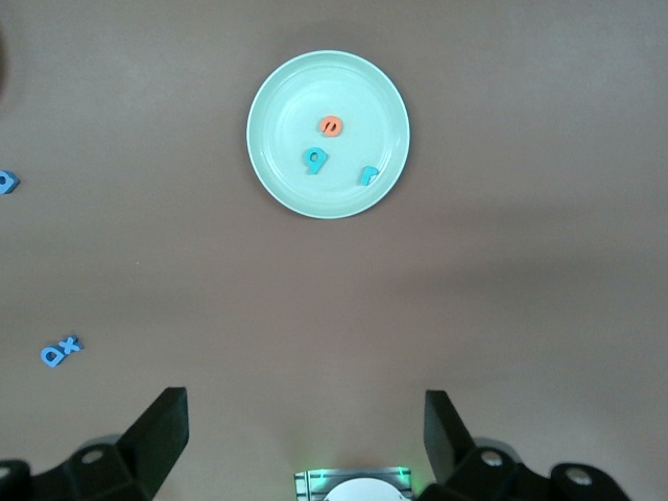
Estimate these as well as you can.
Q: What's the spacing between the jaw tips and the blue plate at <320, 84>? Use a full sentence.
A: Distance from the claw tips to the blue plate at <320, 84> is estimated at 42.1 cm.
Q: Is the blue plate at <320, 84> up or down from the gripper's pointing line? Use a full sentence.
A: In the end effector's frame, pointing straight at the blue plate at <320, 84> requires the gripper to move up.
